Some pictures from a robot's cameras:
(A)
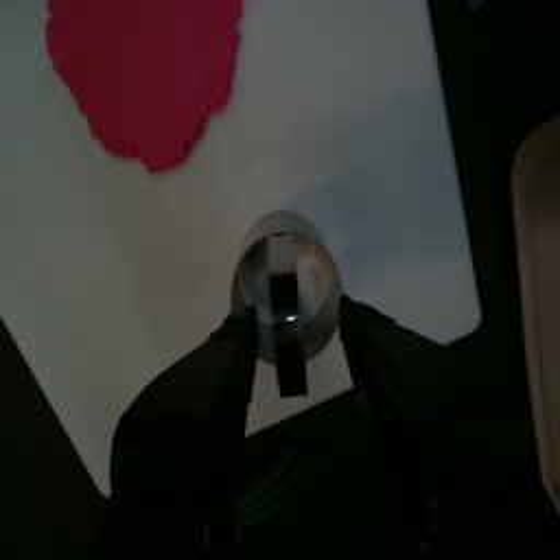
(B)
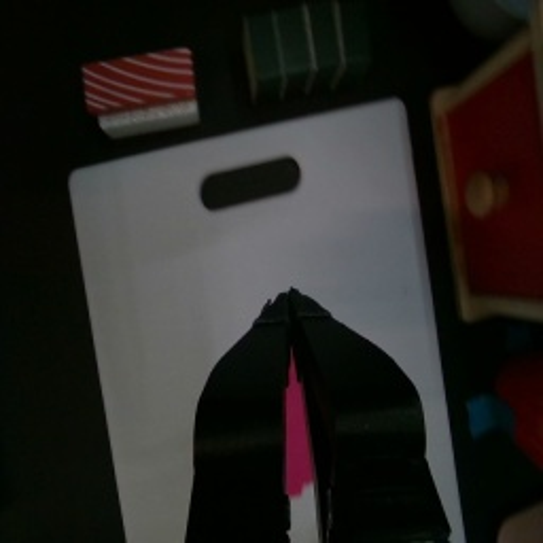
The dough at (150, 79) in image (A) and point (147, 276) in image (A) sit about 8.0 cm from each other.
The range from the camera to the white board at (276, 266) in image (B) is 26.7 cm.
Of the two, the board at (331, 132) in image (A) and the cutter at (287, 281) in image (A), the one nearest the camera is the cutter.
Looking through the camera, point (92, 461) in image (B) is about 24.9 cm away.
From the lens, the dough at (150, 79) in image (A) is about 17.1 cm away.
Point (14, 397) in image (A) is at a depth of 21.6 cm.
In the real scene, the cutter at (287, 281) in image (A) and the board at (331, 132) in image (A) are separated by 7.7 cm, point to point.
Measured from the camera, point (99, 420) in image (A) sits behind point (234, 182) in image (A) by 3.6 cm.
